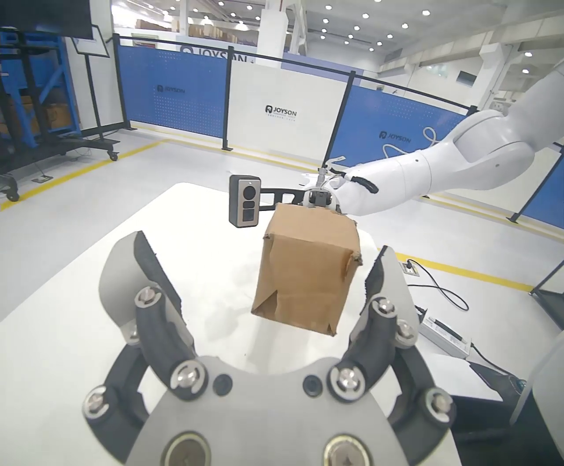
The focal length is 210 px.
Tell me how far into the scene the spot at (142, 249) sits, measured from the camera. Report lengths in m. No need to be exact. 0.10 m.
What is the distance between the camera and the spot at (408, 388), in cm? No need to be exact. 7 cm.
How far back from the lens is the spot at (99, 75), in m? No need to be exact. 2.35 m.
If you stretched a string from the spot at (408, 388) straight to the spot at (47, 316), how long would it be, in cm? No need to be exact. 39 cm.
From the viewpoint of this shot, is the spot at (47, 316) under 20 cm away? Nope.
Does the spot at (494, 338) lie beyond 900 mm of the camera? Yep.
